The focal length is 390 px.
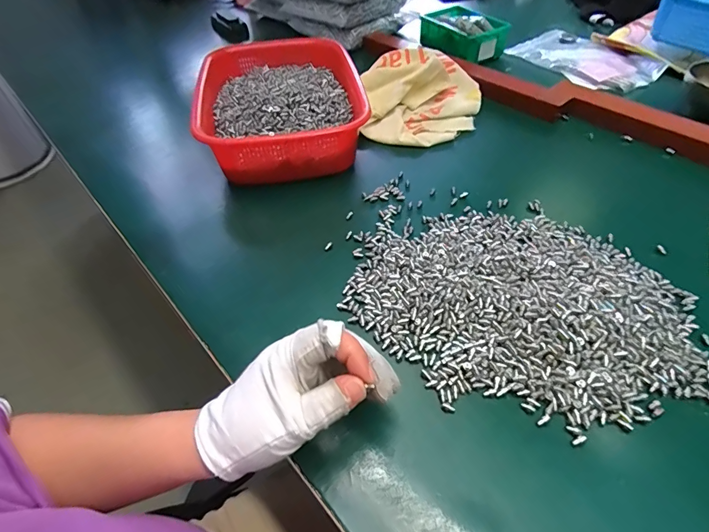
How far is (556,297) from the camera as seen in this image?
0.334m

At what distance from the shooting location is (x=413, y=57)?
0.569 m

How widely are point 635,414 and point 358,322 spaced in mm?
215

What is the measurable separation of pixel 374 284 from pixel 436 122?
30.9 centimetres

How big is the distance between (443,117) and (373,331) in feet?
1.210

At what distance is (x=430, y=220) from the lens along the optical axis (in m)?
0.424

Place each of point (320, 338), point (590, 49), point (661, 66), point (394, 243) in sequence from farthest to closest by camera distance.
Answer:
1. point (590, 49)
2. point (661, 66)
3. point (394, 243)
4. point (320, 338)

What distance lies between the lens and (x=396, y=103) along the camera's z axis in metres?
0.554

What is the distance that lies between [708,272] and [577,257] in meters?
0.118

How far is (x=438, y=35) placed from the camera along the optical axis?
71.5 centimetres

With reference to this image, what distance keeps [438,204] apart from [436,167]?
73mm

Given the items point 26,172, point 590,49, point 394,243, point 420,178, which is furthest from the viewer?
point 26,172

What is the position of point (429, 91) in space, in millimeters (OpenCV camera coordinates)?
(113, -262, 583)

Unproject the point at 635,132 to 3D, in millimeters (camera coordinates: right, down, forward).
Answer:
(377, -179, 521)

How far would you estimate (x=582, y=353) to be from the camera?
304 millimetres

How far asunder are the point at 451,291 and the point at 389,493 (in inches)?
6.62

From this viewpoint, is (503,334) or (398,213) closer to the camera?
(503,334)

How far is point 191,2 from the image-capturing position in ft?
3.497

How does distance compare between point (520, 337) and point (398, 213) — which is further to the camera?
point (398, 213)

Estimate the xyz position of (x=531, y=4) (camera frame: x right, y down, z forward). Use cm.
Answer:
(44.3, -65.4, 97.2)

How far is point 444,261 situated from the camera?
0.373 metres

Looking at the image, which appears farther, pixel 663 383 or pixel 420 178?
pixel 420 178

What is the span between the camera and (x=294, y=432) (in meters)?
0.223
